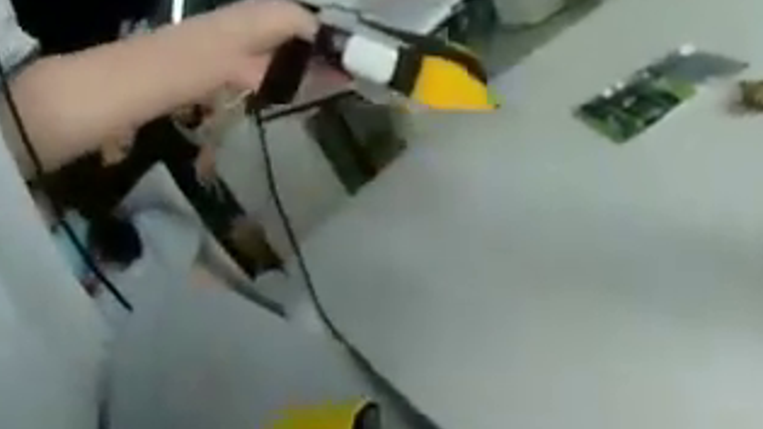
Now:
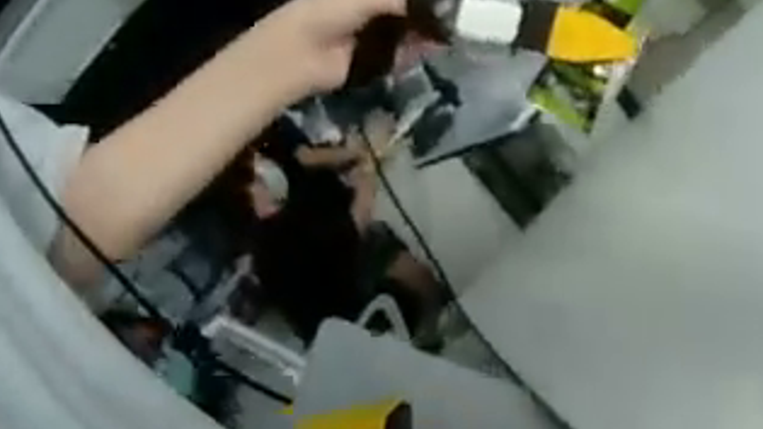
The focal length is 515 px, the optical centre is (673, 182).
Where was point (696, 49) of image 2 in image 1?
[549, 33]
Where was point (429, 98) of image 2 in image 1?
hidden
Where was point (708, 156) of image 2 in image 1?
[546, 131]
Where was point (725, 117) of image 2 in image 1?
[567, 97]
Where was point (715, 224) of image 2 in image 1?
[546, 194]
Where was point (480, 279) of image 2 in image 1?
[310, 239]
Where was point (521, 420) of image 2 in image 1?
[347, 378]
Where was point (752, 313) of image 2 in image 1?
[575, 279]
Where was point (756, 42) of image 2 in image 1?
[608, 31]
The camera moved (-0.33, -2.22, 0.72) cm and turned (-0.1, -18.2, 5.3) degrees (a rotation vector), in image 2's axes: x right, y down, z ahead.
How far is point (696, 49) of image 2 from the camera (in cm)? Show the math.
Match in image 1: (549, 33)
Lens distortion: small
Without the rotation = (549, 33) rotated by (0.1, 18.2, -5.3) degrees = (702, 41)
Parallax in y = 41 - 49 = -8 px, too small to triangulate
Depth ~ 332.8 cm
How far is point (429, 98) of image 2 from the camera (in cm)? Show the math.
Match in image 1: hidden, so can't triangulate
Depth ~ 140.3 cm
